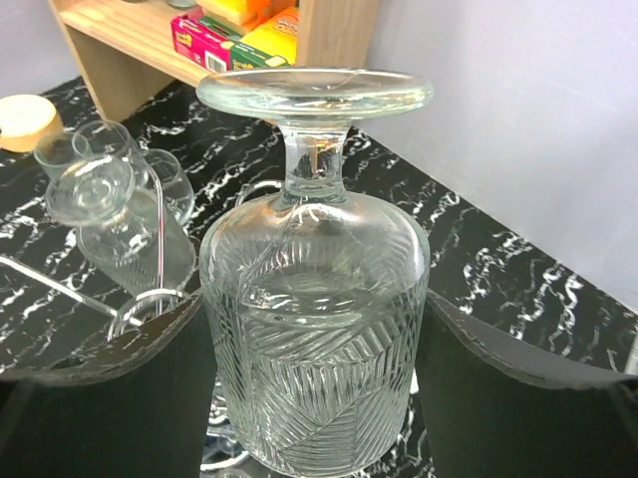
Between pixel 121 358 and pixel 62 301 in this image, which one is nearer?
pixel 121 358

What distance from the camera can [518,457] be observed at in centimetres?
7.0

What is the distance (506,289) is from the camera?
651mm

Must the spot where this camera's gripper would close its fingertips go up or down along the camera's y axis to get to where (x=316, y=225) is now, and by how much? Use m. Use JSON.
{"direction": "up", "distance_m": 0.024}

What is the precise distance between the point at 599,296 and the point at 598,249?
3.66 inches

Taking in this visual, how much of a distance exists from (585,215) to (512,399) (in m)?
0.665

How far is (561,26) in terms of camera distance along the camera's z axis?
47.1 centimetres

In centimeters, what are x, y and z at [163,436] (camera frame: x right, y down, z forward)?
(-3.7, 4.5, 8.9)

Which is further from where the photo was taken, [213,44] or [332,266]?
[213,44]

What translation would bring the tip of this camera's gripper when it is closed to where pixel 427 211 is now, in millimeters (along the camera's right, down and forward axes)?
(192, -77, 566)

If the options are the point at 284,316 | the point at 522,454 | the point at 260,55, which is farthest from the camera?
the point at 260,55

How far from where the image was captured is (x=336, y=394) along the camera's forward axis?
110mm

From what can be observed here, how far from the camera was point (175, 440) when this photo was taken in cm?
9.6

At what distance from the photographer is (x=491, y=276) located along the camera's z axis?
66.0cm

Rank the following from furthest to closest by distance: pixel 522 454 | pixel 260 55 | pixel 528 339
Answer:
pixel 528 339 > pixel 260 55 > pixel 522 454

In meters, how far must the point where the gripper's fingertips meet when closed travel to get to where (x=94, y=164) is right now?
0.201

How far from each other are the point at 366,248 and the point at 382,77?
43mm

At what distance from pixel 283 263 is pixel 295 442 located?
2.32 inches

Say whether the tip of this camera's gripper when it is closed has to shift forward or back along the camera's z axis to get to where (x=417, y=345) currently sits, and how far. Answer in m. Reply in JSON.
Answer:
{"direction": "back", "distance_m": 0.026}

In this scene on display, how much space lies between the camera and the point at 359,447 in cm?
12.4

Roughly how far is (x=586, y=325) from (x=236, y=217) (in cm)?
70.8

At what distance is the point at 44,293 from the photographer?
0.547m

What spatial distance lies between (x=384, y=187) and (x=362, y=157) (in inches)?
3.16

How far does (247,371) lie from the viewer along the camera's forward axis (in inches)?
4.40

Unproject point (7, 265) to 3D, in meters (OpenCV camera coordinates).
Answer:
(-0.458, 0.032, 0.561)

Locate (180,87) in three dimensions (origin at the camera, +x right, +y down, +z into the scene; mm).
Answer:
(-292, -322, 798)

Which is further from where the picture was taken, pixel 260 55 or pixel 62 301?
pixel 62 301
